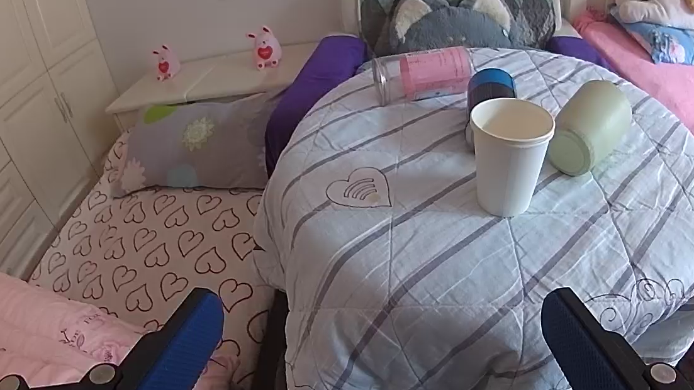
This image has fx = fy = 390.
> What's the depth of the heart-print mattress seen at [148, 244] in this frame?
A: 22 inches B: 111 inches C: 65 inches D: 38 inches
D
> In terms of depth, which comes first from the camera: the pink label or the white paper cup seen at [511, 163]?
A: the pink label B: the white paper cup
B
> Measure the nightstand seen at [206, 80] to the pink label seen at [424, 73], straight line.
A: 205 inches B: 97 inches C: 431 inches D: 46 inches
D
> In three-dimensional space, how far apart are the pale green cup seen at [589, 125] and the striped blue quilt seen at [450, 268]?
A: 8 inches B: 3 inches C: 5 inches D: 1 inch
A
